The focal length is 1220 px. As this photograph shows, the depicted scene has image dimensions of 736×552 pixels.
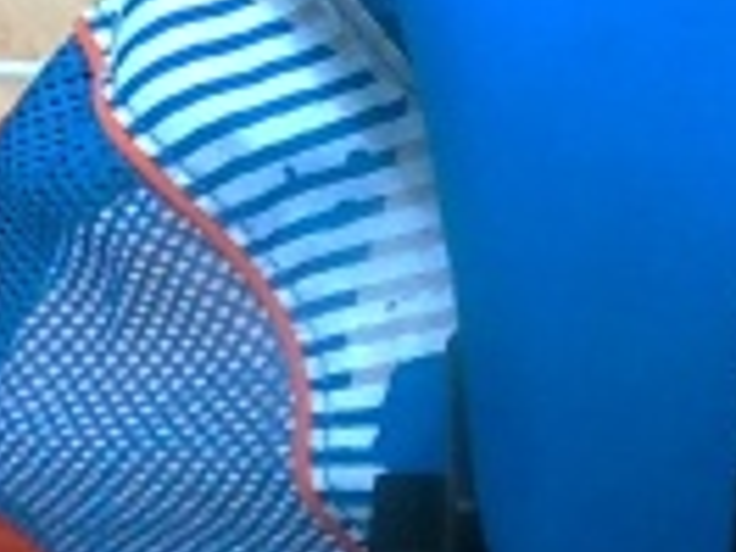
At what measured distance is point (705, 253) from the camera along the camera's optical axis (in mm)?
80

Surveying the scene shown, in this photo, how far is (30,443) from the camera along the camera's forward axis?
11.7 cm

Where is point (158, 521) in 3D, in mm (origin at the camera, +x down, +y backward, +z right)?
(23, -114, -19)

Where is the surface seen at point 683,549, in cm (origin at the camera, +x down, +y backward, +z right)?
(1.7, -7.4, 2.0)

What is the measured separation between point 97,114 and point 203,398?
0.030 meters

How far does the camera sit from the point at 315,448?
10.7cm

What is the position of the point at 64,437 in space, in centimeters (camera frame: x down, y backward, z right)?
(1.6, -11.6, -2.9)

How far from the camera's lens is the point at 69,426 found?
11.7 centimetres

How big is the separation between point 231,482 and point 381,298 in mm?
22

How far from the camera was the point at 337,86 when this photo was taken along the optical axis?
11.3 cm

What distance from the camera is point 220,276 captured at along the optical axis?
0.113m

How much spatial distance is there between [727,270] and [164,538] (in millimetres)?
60

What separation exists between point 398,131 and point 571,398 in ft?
0.131

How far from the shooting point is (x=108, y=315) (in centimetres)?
11.8

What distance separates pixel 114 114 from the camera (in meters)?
0.119

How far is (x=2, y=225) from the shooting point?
0.125m
